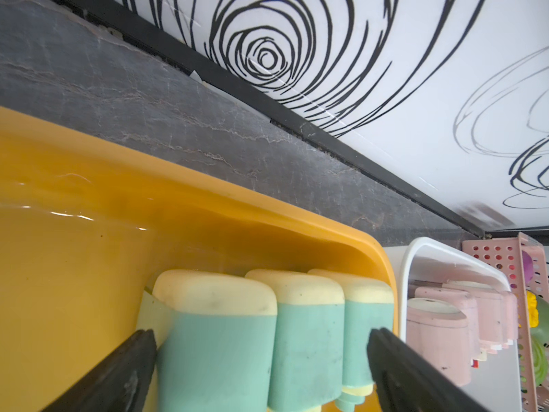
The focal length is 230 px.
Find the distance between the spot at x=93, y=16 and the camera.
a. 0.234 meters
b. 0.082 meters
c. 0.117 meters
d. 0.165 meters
d. 0.165 meters
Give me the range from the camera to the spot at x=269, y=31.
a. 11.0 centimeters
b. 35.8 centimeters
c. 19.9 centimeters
c. 19.9 centimeters
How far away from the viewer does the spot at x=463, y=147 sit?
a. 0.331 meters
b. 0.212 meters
a. 0.331 meters
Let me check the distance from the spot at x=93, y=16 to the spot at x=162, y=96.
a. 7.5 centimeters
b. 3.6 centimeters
a. 7.5 centimeters
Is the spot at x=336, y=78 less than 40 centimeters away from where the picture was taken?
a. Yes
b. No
a. Yes
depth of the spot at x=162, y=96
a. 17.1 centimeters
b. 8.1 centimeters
a. 17.1 centimeters
